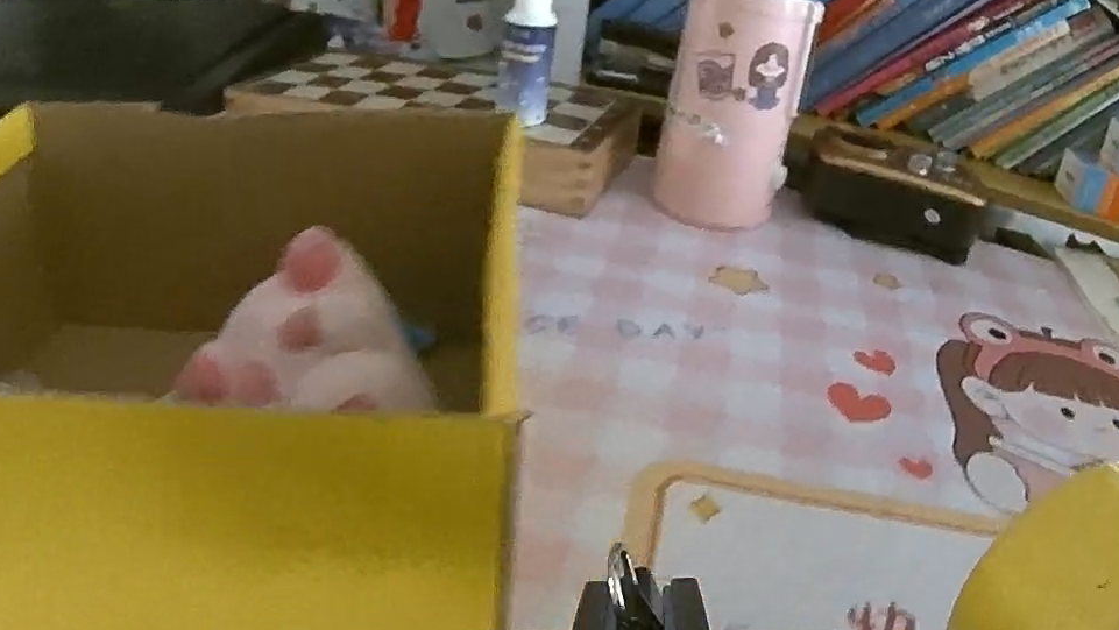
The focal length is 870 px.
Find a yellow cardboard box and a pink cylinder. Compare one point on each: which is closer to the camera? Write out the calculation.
Yellow cardboard box: pixel (157, 519), depth: about 17.7 cm
Pink cylinder: pixel (734, 100), depth: about 51.5 cm
Comparison: 17.7 < 51.5
Closer: yellow cardboard box
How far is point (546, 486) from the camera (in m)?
0.336
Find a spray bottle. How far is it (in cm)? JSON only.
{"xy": [526, 36], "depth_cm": 50.0}
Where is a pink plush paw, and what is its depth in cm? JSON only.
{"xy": [309, 346], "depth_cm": 27.2}
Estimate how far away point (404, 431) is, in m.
0.173
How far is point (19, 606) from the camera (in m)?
0.190
